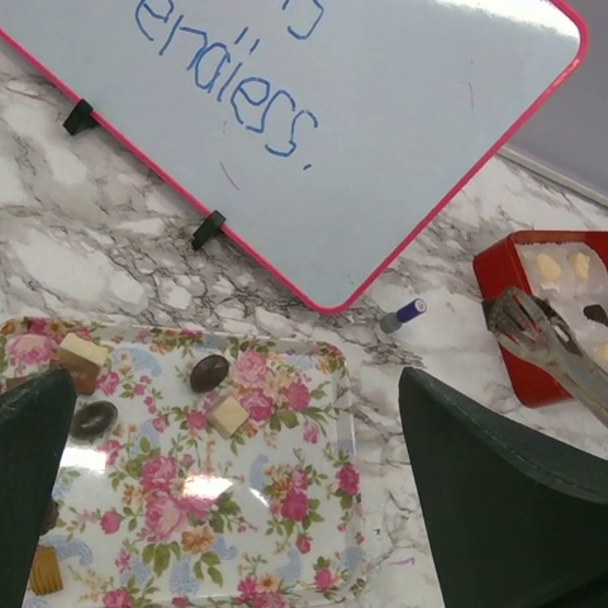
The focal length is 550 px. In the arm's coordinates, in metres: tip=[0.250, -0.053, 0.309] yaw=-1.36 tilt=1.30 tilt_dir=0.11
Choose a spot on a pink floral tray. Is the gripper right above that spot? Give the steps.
Pink floral tray: at (209, 519)
Spot straight below the gripper: (102, 487)
Gap right in the picture ~ 0.083 m
Gap up in the picture ~ -0.022 m
Picture right, in the arm's axes = (cos(yaw), sin(yaw)) = (cos(-1.36), sin(-1.36)) = (0.209, -0.978)
Picture up, in the arm's axes = (-sin(yaw), cos(yaw)) = (0.978, 0.209)
Move = gap right * picture right + gap up * picture up = 0.083 * (0.209, -0.978) + (-0.022) * (0.978, 0.209) = (-0.004, -0.086) m
New position = tip + move = (0.250, -0.053) + (-0.004, -0.086) = (0.246, -0.139) m
Distance to move = sqrt((-0.004)**2 + (-0.086)**2) = 0.086 m
Lined up (within 0.02 m)? 0.086 >= 0.02, so no
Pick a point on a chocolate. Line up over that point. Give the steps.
Chocolate: at (209, 374)
Spot straight below the gripper: (102, 487)
Gap right in the picture ~ 0.073 m
Gap up in the picture ~ 0.088 m
Picture right, in the arm's axes = (cos(yaw), sin(yaw)) = (cos(-1.36), sin(-1.36)) = (0.209, -0.978)
Picture up, in the arm's axes = (-sin(yaw), cos(yaw)) = (0.978, 0.209)
Move = gap right * picture right + gap up * picture up = 0.073 * (0.209, -0.978) + 0.088 * (0.978, 0.209) = (0.101, -0.053) m
New position = tip + move = (0.250, -0.053) + (0.101, -0.053) = (0.351, -0.106) m
Distance to move = sqrt(0.101**2 + (-0.053)**2) = 0.114 m
Lined up before moving (within 0.02 m)? 0.114 >= 0.02, so no
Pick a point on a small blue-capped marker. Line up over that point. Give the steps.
Small blue-capped marker: at (414, 309)
Spot straight below the gripper: (102, 487)
Gap right in the picture ~ 0.258 m
Gap up in the picture ~ 0.161 m
Picture right, in the arm's axes = (cos(yaw), sin(yaw)) = (cos(-1.36), sin(-1.36)) = (0.209, -0.978)
Picture up, in the arm's axes = (-sin(yaw), cos(yaw)) = (0.978, 0.209)
Move = gap right * picture right + gap up * picture up = 0.258 * (0.209, -0.978) + 0.161 * (0.978, 0.209) = (0.211, -0.219) m
New position = tip + move = (0.250, -0.053) + (0.211, -0.219) = (0.461, -0.272) m
Distance to move = sqrt(0.211**2 + (-0.219)**2) = 0.304 m
Lined up before moving (within 0.02 m)? 0.304 >= 0.02, so no
